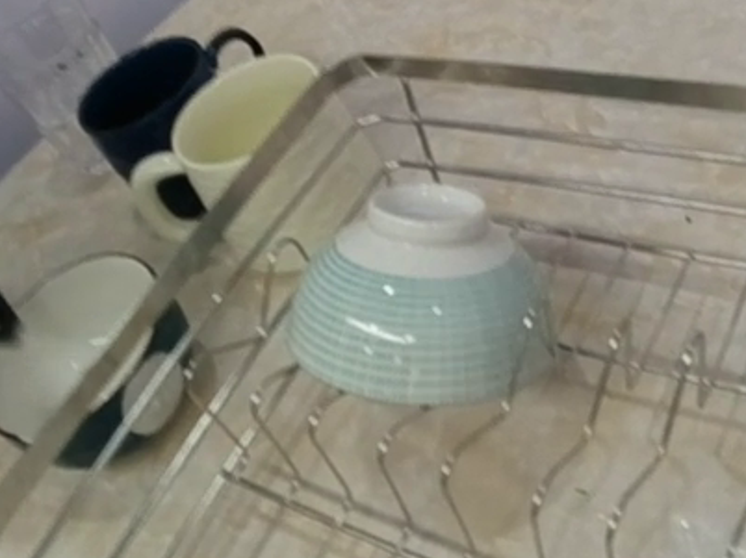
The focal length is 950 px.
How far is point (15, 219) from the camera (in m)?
0.661
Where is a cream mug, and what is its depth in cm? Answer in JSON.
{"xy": [231, 115], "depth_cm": 54.2}
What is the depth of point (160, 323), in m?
0.441
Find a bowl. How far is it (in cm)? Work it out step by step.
Pixel: (420, 308)
Endpoints: (297, 294), (544, 294)
Size in the image = 544 - 297 = 247 px
Actual size ≈ 9.5 cm
Depth = focal length × actual size / size in the image = 950 × 9.5 / 247 = 36.5 cm
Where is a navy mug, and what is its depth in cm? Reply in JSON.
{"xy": [136, 97], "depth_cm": 60.0}
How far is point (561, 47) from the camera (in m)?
0.595
